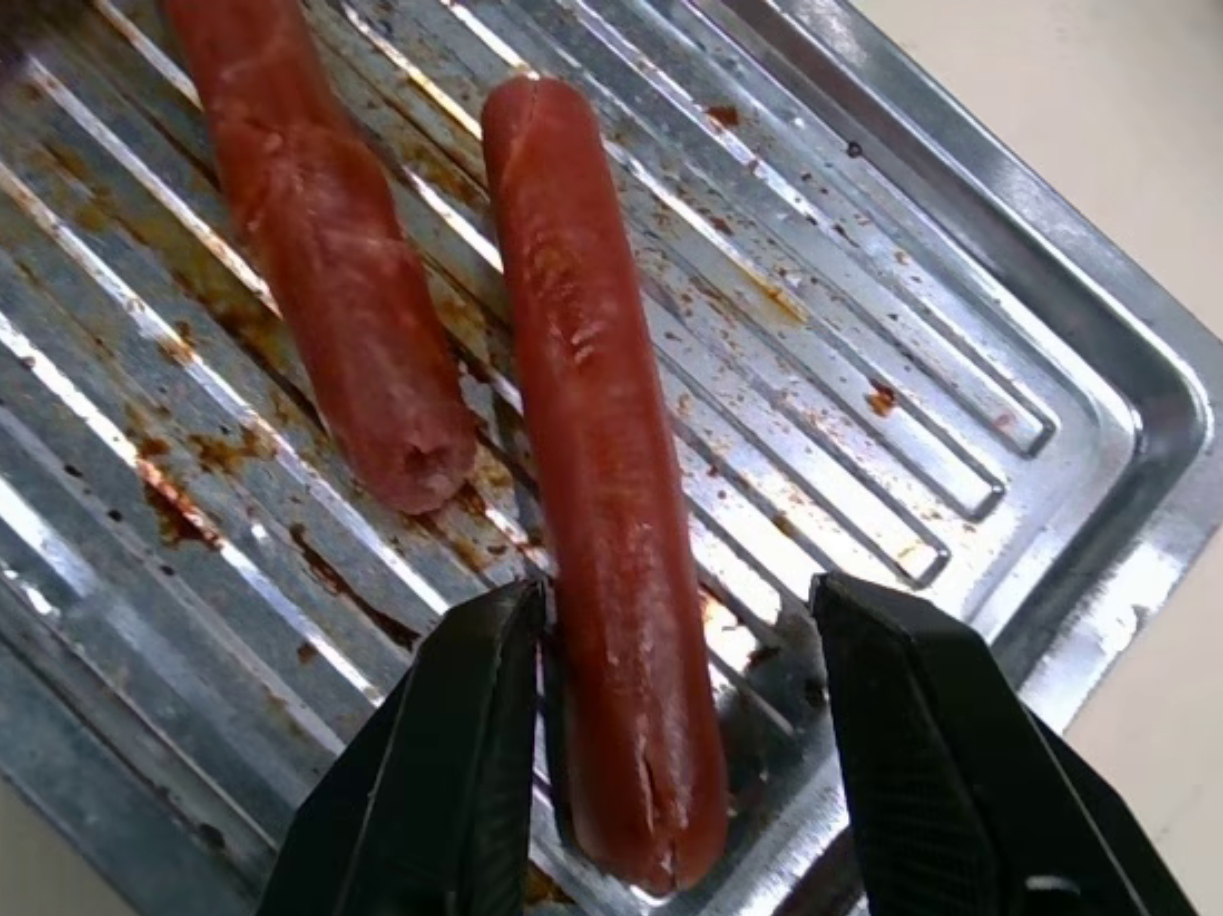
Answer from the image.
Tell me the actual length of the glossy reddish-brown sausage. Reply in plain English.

Best guess, 0.10 m.

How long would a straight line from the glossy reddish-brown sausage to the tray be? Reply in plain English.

They're about 0.08 m apart.

